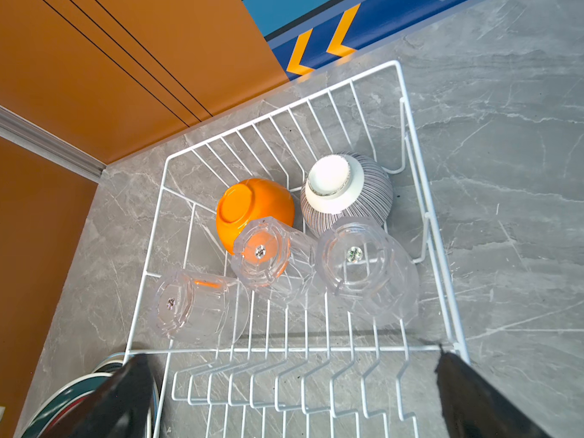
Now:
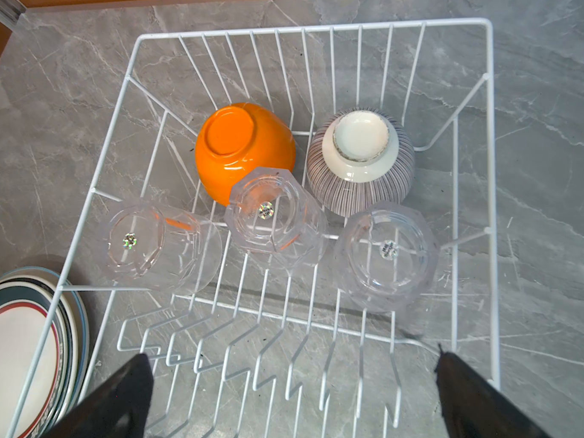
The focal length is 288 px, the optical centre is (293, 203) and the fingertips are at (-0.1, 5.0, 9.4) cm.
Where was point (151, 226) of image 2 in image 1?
[184, 288]
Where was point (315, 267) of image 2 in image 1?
[325, 296]
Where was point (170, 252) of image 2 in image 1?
[203, 307]
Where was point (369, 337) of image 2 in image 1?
[384, 349]
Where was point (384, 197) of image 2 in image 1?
[364, 218]
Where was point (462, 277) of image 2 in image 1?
[463, 272]
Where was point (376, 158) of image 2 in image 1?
[344, 188]
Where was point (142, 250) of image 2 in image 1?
[179, 307]
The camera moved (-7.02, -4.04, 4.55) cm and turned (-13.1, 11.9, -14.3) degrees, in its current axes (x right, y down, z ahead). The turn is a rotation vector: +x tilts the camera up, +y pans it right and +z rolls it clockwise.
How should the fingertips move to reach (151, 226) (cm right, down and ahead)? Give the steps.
Match in image 1: (184, 288)
Lens distortion: small
Without the rotation = (184, 288) rotated by (13.1, -11.9, 14.3) degrees = (102, 187)
Disparity in x = 102 - 151 = -49 px
Pixels from centre = 102 - 293 = -191 px
Depth = (focal length * move right - pixels from centre * move ahead) / disparity = (288 * (-7.02) - (-191) * 4.55) / (-49) = (-2021.76 - (-869.05)) / (-49) = -1152.71 / (-49) = 23.5 cm
Right of the camera ≈ -11.6 cm
Down from the camera ≈ 1.7 cm
Offset = (right, down, depth) - fingertips = (-11.6, 1.7, 23.5) - (-0.1, 5.0, 9.4) = (-11.5, -3.3, 14.1) cm
Between the fingers? no
